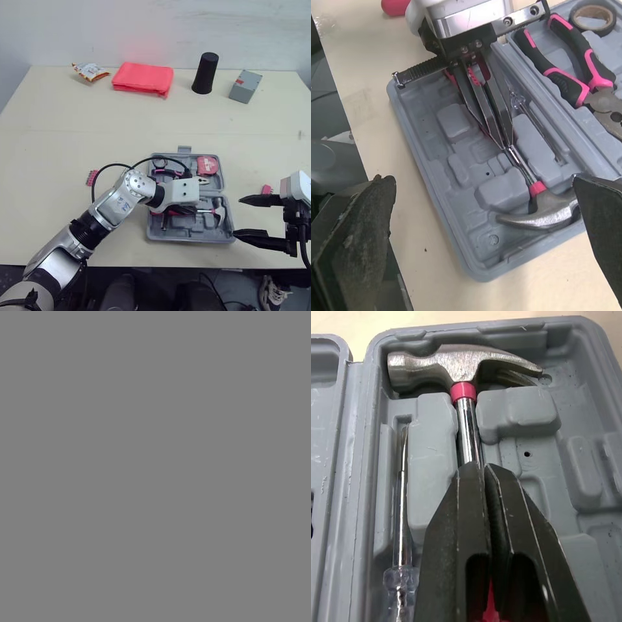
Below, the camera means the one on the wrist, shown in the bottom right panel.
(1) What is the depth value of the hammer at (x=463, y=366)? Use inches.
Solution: 4.7 in
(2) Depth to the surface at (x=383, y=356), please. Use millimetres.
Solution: 125 mm
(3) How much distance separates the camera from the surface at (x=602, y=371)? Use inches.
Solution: 4.4 in
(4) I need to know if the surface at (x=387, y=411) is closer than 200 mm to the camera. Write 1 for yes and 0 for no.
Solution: 1
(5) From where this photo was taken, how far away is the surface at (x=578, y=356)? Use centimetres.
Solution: 12.6 cm
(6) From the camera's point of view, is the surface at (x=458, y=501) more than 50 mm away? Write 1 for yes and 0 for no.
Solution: 1
